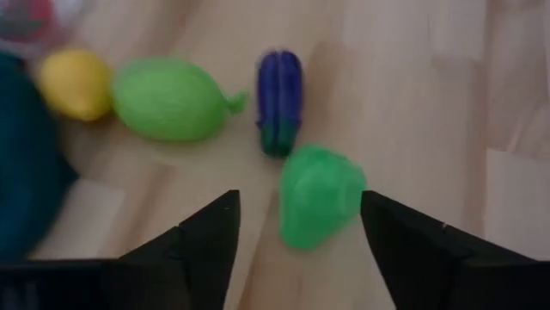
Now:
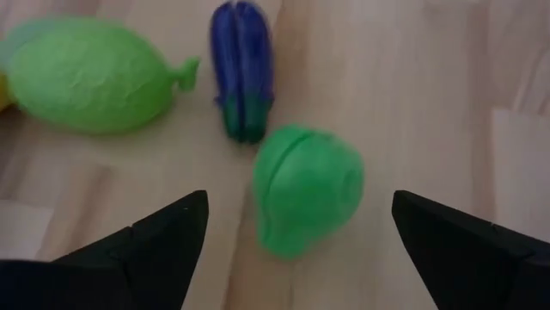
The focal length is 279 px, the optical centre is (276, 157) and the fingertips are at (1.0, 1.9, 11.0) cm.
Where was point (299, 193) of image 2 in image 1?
[312, 198]
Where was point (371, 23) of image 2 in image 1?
[388, 70]
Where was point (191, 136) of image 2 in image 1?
[235, 149]
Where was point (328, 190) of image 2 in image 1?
[335, 198]
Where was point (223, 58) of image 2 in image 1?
[265, 92]
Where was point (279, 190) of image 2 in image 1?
[298, 196]
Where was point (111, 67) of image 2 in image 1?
[183, 96]
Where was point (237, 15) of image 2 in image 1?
[280, 60]
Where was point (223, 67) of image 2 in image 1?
[265, 99]
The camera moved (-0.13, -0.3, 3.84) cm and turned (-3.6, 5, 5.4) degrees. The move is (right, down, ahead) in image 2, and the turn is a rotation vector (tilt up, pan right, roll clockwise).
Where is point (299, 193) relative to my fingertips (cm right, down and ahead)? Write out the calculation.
Match in image 1: (312, 198)
Lens distortion: small
Corrected for the turn = (312, 198) rotated by (3.6, -5, -5.4) degrees = (290, 178)
Parallax in y = 178 - 193 = -15 px
Pixels from centre = 178 - 157 = 21 px
Depth = (focal length * move down - pixels from centre * move ahead) / parallax = (279 * (-0.3) - 21 * 3.84) / (-15) = (-83.7 - 80.64) / (-15) = -164.34 / (-15) = 11.0 cm
Right of the camera = (x - centre x) * depth / focal length = (299 - 276) * 11.0 / 279 = 0.9 cm
Down from the camera = (y - centre y) * depth / focal length = (193 - 157) * 11.0 / 279 = 1.4 cm
Offset = (right, down, depth) - fingertips = (0.9, 1.4, 11.0) - (1.0, 1.9, 11.0) = (-0.1, -0.5, 0.0) cm
If I closed now, would that point be between the fingertips? yes
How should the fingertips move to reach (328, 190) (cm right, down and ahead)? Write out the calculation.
Match in image 1: (335, 198)
Lens distortion: small
Corrected for the turn = (335, 198) rotated by (3.6, -5, -5.4) degrees = (312, 175)
Parallax in x = 312 - 328 = -16 px
Pixels from centre = 312 - 276 = 36 px
Depth = (focal length * move right - pixels from centre * move ahead) / parallax = (279 * (-0.13) - 36 * 3.84) / (-16) = (-36.27 - 138.24) / (-16) = -174.51 / (-16) = 10.9 cm
Right of the camera = (x - centre x) * depth / focal length = (328 - 276) * 10.9 / 279 = 2.0 cm
Down from the camera = (y - centre y) * depth / focal length = (190 - 157) * 10.9 / 279 = 1.3 cm
Offset = (right, down, depth) - fingertips = (2.0, 1.3, 10.9) - (1.0, 1.9, 11.0) = (1.0, -0.6, -0.1) cm
If I closed now, would that point be between the fingertips? yes
